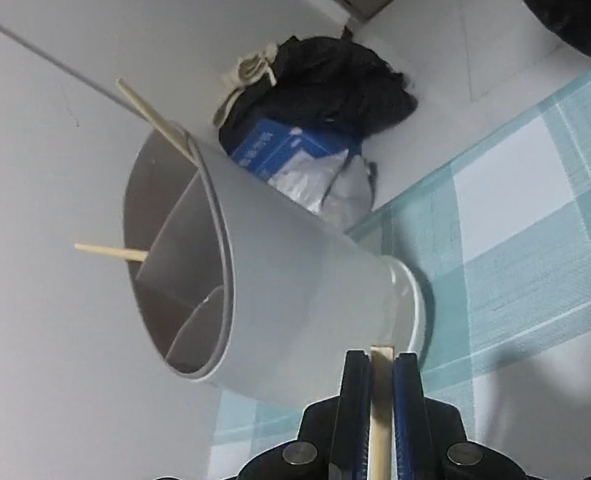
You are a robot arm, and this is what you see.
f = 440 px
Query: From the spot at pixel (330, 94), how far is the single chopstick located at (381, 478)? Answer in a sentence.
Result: Between the spot at pixel (330, 94) and the single chopstick located at (381, 478), the distance is 126.1 centimetres.
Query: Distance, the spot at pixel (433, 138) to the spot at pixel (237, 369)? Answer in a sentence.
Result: A string stretched from the spot at pixel (433, 138) to the spot at pixel (237, 369) would measure 108.6 centimetres.
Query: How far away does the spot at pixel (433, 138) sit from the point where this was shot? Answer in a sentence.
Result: Looking through the camera, the spot at pixel (433, 138) is about 114.9 centimetres away.
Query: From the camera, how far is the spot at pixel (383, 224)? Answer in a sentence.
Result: The spot at pixel (383, 224) lies at roughly 33.1 centimetres from the camera.
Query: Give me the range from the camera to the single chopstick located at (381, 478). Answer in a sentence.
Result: The single chopstick located at (381, 478) lies at roughly 11.2 centimetres from the camera.
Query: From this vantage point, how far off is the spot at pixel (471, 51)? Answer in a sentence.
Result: The spot at pixel (471, 51) has a depth from the camera of 120.4 centimetres.
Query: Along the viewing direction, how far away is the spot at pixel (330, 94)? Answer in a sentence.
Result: Looking through the camera, the spot at pixel (330, 94) is about 126.7 centimetres away.
